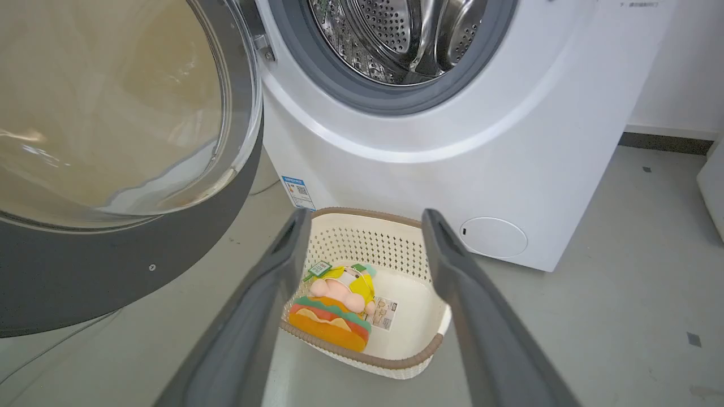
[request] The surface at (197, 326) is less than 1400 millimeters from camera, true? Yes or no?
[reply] Yes
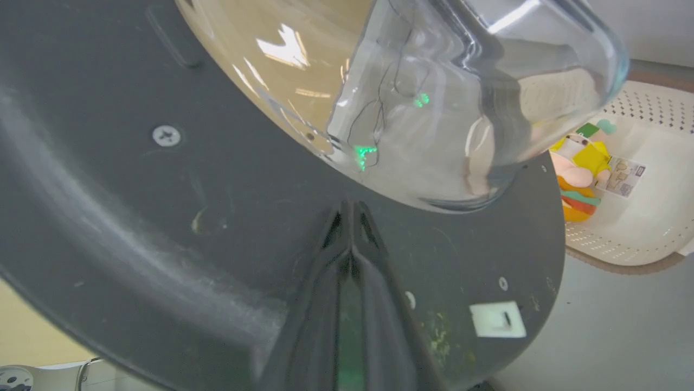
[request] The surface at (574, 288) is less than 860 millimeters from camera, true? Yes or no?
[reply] Yes
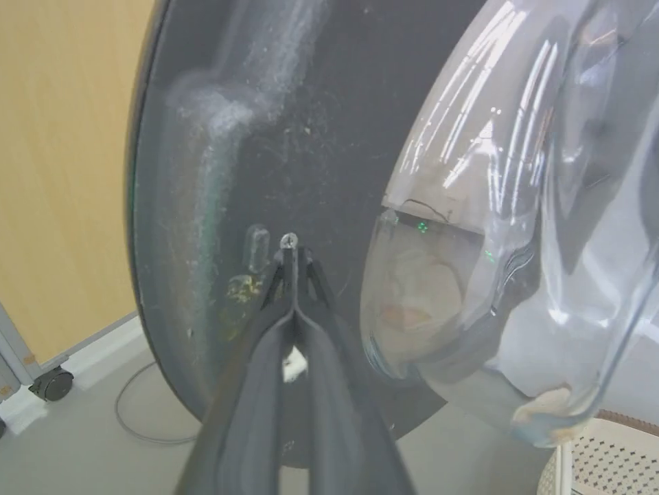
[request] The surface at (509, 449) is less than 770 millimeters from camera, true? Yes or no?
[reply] Yes
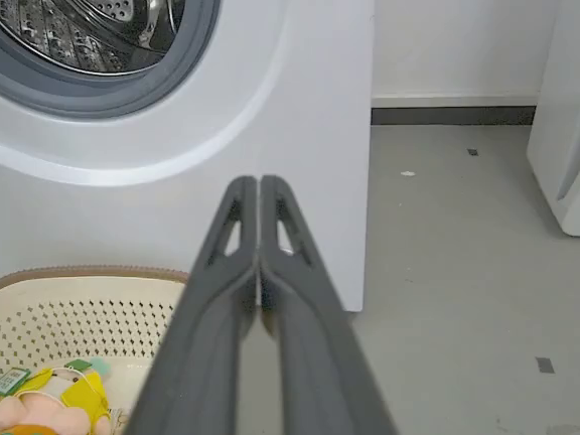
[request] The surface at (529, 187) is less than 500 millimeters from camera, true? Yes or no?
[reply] No
